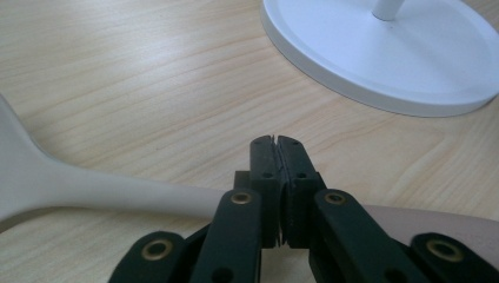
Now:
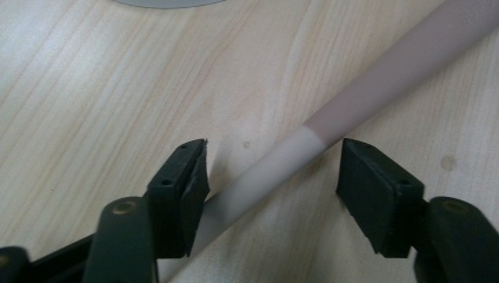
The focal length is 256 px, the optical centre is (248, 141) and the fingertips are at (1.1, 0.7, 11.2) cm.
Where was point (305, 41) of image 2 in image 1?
[419, 173]
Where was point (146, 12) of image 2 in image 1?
[301, 75]
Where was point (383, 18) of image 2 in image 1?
[494, 198]
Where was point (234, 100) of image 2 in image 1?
[342, 180]
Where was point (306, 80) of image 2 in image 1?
[410, 204]
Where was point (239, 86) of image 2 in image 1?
[351, 172]
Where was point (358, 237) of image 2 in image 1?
out of view
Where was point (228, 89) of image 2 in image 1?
[342, 168]
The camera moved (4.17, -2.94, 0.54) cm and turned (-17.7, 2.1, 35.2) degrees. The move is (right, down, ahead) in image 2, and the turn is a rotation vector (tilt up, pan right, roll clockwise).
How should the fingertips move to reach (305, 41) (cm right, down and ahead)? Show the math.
Match in image 1: (419, 173)
Lens distortion: small
Without the rotation = (419, 173) rotated by (17.7, -2.1, -35.2) degrees = (380, -10)
Parallax in x = 380 - 305 = 75 px
Pixels from centre = 380 - 248 = 132 px
Depth = (focal length × move right - pixels from centre × move ahead) / parallax = (256 × 4.17 - 132 × 0.54) / 75 = (1067.52 - 71.28) / 75 = 996.24 / 75 = 13.3 cm
Right of the camera = (x - centre x) × depth / focal length = (305 - 248) × 13.3 / 256 = 3.0 cm
Down from the camera = (y - centre y) × depth / focal length = (41 - 141) × 13.3 / 256 = -5.2 cm
From the fingertips = (right, down, depth) - fingertips = (3.0, -5.2, 13.3) - (1.1, 0.7, 11.2) = (1.9, -5.9, 2.1) cm
Between the fingers? no
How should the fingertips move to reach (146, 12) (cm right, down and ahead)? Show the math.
Match in image 1: (301, 75)
Lens distortion: small
Without the rotation = (301, 75) rotated by (17.7, -2.1, -35.2) degrees = (218, -34)
Parallax in x = 218 - 146 = 72 px
Pixels from centre = 218 - 248 = -30 px
Depth = (focal length × move right - pixels from centre × move ahead) / parallax = (256 × 4.17 - (-30) × 0.54) / 72 = (1067.52 - (-16.2)) / 72 = 1083.72 / 72 = 15.1 cm
Right of the camera = (x - centre x) × depth / focal length = (146 - 248) × 15.1 / 256 = -6.0 cm
Down from the camera = (y - centre y) × depth / focal length = (12 - 141) × 15.1 / 256 = -7.6 cm
From the fingertips = (right, down, depth) - fingertips = (-6.0, -7.6, 15.1) - (1.1, 0.7, 11.2) = (-7.1, -8.3, 3.9) cm
Between the fingers? no
